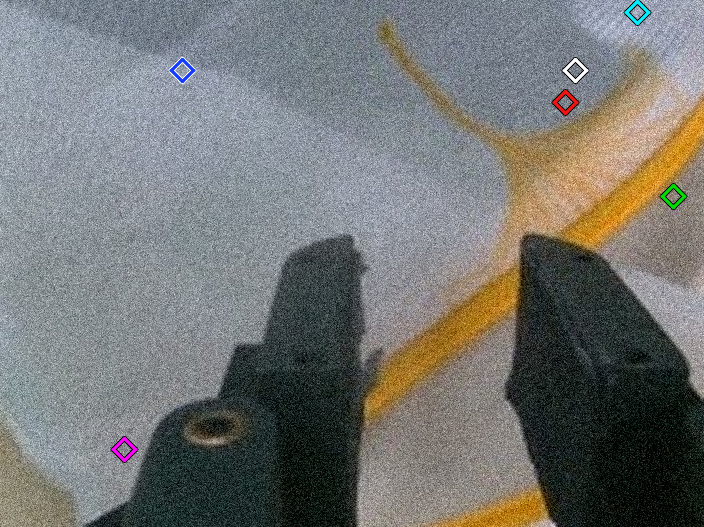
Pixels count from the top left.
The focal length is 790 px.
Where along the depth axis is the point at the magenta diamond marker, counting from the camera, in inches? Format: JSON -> {"estimate_in": 5.5}
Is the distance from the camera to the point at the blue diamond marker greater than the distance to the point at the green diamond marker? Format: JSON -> {"estimate": false}
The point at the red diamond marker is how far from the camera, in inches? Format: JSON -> {"estimate_in": 7.6}
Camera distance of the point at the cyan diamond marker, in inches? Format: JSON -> {"estimate_in": 7.7}
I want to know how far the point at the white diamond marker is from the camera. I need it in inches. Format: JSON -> {"estimate_in": 7.6}
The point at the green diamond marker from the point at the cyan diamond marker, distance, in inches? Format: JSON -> {"estimate_in": 1.9}
